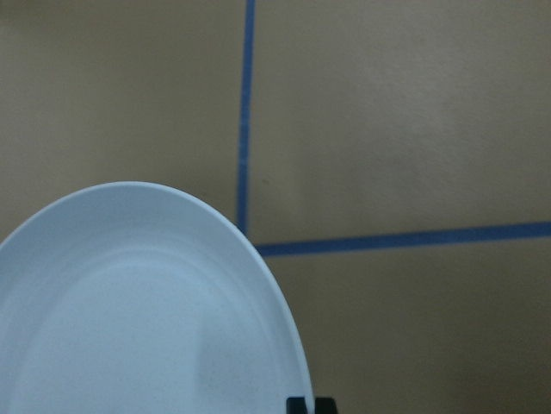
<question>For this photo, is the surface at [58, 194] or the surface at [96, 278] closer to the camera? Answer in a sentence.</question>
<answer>It's the surface at [96, 278].</answer>
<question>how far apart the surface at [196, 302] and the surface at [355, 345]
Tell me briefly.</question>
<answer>Around 11.7 centimeters, point to point.</answer>
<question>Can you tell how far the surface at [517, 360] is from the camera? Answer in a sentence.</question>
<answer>It's 23.4 centimeters away.</answer>
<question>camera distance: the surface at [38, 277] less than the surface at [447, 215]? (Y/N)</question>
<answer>Y.</answer>
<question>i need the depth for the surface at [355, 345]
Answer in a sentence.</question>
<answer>Its depth is about 26.2 centimeters.</answer>
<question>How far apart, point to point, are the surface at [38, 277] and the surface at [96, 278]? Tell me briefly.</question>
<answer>Around 3.5 centimeters.</answer>
